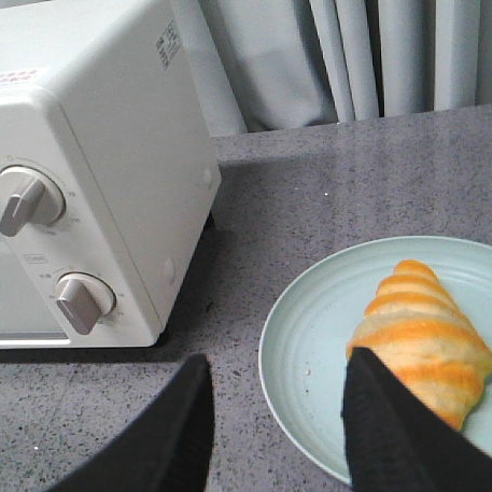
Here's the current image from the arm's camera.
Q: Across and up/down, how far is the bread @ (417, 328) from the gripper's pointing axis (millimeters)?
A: Right 78 mm, down 76 mm
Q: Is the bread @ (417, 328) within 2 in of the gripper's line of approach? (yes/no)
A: No
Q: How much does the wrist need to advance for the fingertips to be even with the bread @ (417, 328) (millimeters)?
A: About 162 mm
